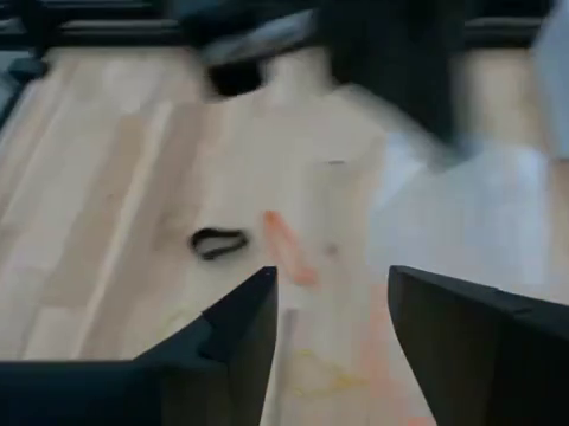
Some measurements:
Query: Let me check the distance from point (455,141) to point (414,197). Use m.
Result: 0.237
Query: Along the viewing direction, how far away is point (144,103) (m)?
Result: 0.469
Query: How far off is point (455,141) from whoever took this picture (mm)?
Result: 141
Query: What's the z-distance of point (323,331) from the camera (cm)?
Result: 32.0
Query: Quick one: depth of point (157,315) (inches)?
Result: 13.5
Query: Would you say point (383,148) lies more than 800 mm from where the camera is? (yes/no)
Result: no
